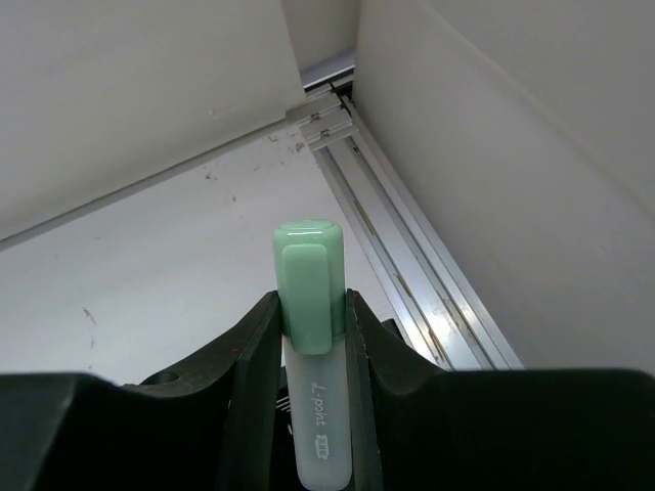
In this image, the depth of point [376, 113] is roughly 17.4in.
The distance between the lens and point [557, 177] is 9.3in.
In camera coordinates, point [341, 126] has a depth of 17.9in.
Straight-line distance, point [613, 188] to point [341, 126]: 11.9in.
